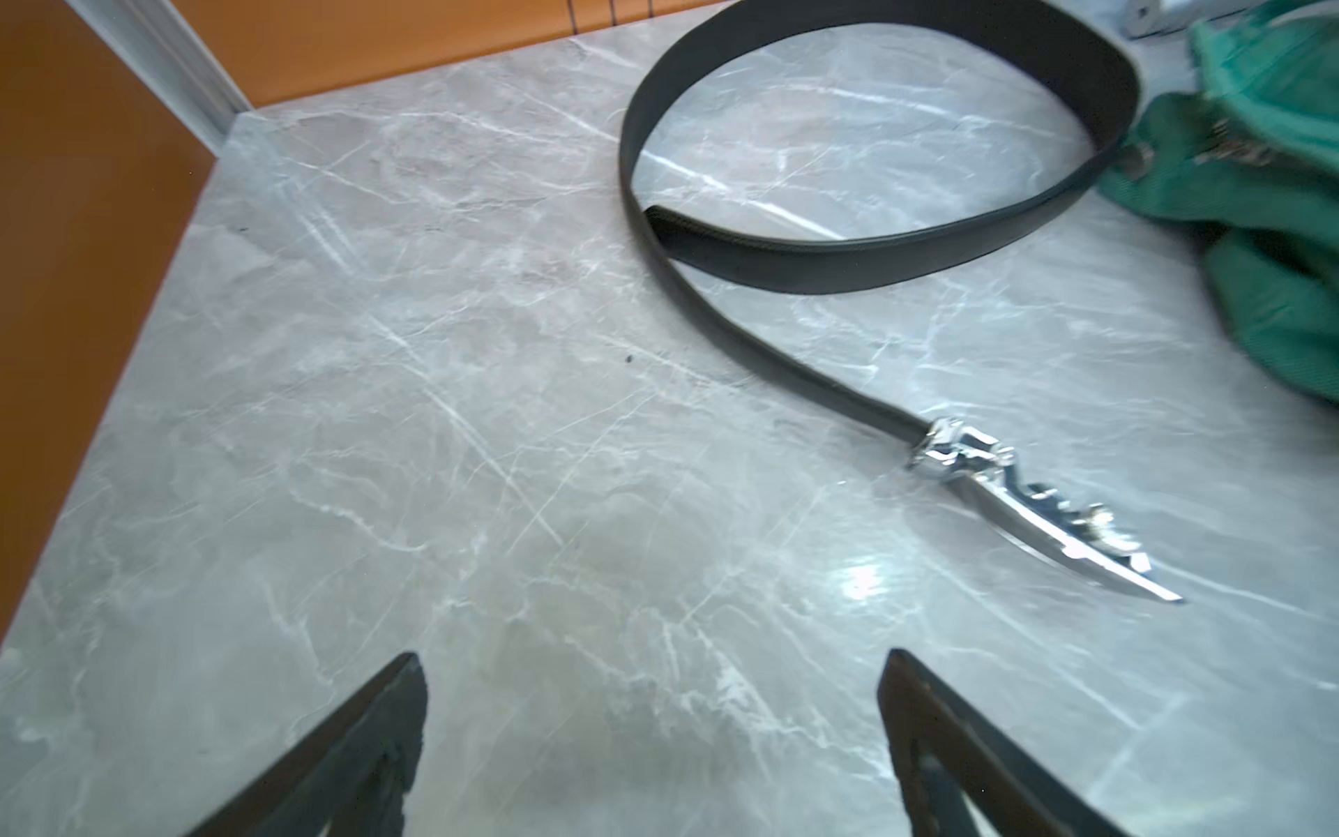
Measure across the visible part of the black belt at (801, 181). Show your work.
Physical size ~ 23.3 cm
Edges: (623, 123), (1000, 246)
Size in pixels = sqrt((1000 - 623)**2 + (246 - 123)**2) = 397 px
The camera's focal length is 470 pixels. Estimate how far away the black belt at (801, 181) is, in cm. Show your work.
Depth = focal length * physical size / size in pixels = 470 * 23.3 / 397 = 27.6 cm
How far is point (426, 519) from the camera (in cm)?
22.4
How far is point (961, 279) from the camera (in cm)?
24.9
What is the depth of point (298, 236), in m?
0.329
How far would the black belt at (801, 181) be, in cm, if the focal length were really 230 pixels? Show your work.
Depth = focal length * physical size / size in pixels = 230 * 23.3 / 397 = 13.5 cm
